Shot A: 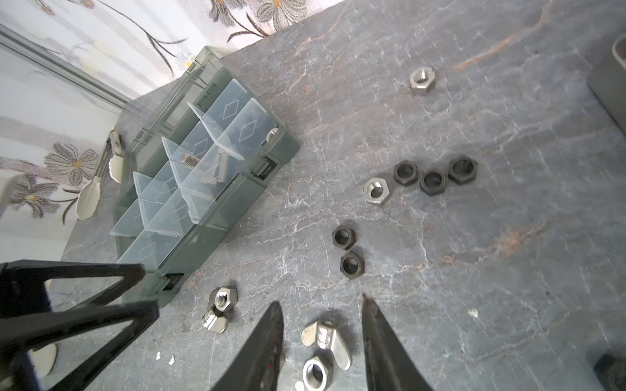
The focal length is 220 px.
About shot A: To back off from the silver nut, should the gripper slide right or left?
Left.

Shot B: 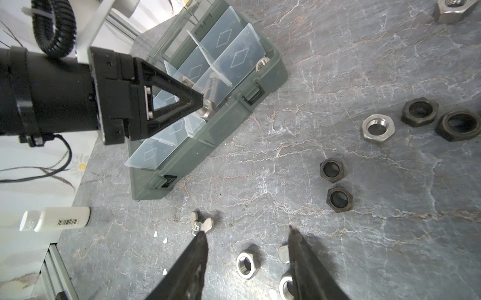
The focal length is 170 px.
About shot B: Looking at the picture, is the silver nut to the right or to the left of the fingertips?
Right.

